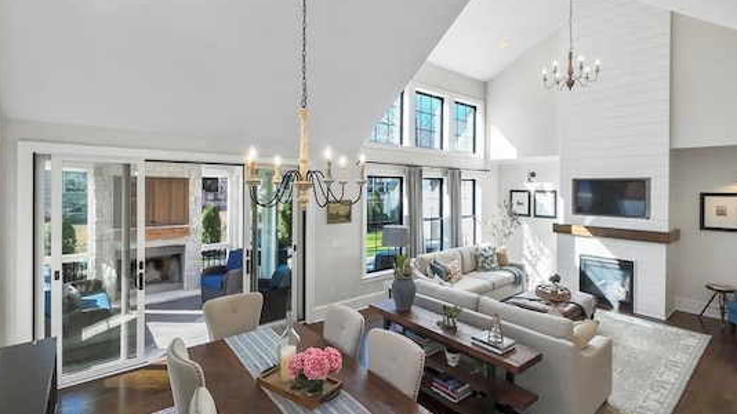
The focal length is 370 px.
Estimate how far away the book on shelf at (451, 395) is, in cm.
288.9
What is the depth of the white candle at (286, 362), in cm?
205.9
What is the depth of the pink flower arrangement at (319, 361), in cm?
189.7
